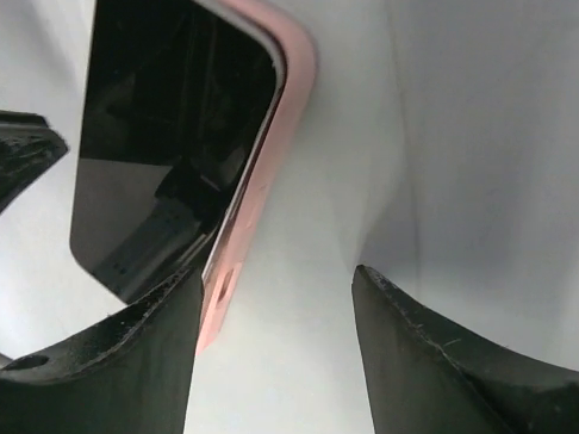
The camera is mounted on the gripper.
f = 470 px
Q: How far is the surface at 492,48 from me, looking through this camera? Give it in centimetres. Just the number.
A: 11.1
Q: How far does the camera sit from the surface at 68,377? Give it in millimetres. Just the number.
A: 62
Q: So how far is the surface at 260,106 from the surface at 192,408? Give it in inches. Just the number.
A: 7.4
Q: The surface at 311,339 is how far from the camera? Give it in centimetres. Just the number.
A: 18.3
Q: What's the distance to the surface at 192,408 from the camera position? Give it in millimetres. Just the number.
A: 256
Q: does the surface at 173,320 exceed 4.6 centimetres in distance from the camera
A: Yes
